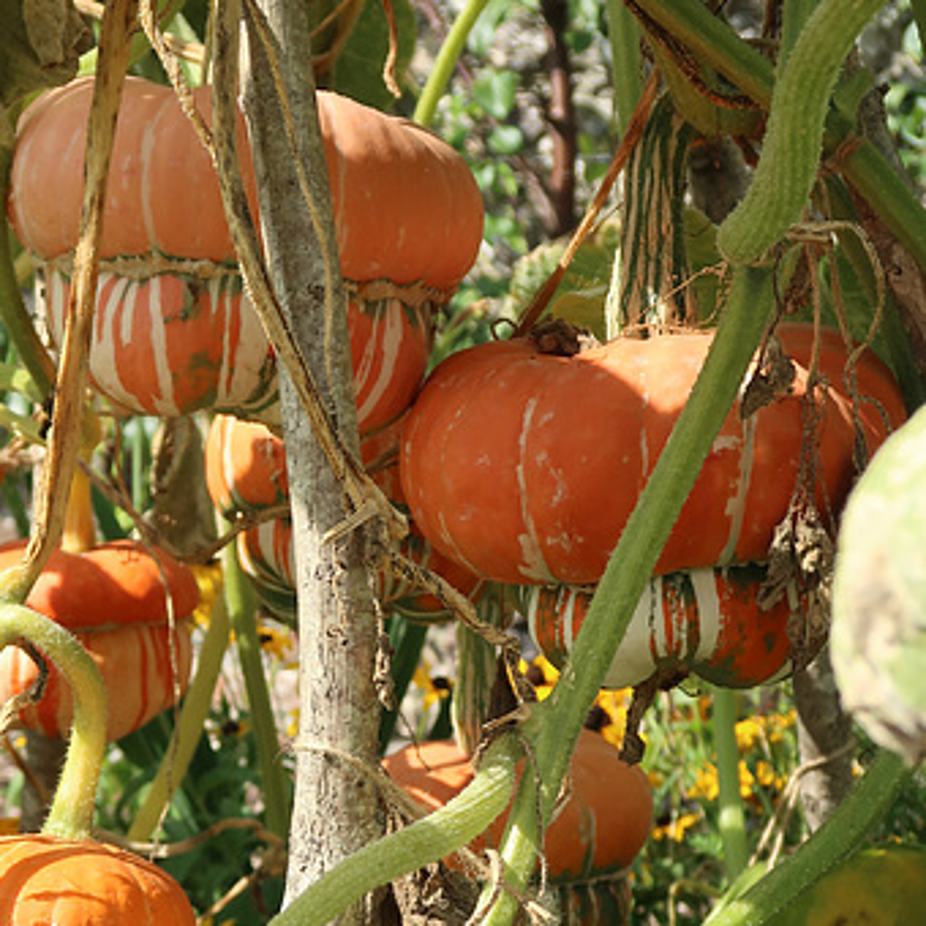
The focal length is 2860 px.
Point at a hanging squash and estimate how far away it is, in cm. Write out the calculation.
Pixel: (592, 467)
Edges: (401, 472), (848, 488)
Size in the image = sqrt((848 - 401)**2 + (488 - 472)**2) = 447 px
Real size ~ 20.1 cm
Depth = focal length * real size / size in the image = 2860 * 20.1 / 447 = 128.6 cm
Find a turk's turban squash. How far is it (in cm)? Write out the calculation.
Pixel: (194, 257)
Edges: (14, 224), (467, 268)
Size in the image = sqrt((467 - 14)**2 + (268 - 224)**2) = 455 px
Real size ~ 21.4 cm
Depth = focal length * real size / size in the image = 2860 * 21.4 / 455 = 134.5 cm
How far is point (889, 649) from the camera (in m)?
0.803
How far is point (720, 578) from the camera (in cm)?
129.1
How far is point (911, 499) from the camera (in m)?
0.807
